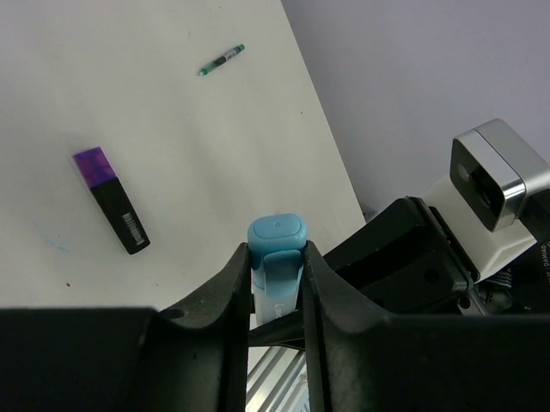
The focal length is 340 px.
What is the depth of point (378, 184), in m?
0.773
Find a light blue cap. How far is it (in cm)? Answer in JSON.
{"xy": [277, 245], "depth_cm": 13.2}
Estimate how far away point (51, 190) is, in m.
0.287
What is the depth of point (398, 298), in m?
0.175
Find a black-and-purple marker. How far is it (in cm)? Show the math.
Location: (112, 202)
Edge pixels: (85, 151), (140, 250)
Apparent span = √((140 - 85)² + (250 - 151)²) = 113 px
True span ≈ 10.4 cm
Distance = focal length · true span / apparent span = 340 · 10.4 / 113 = 31.3 cm
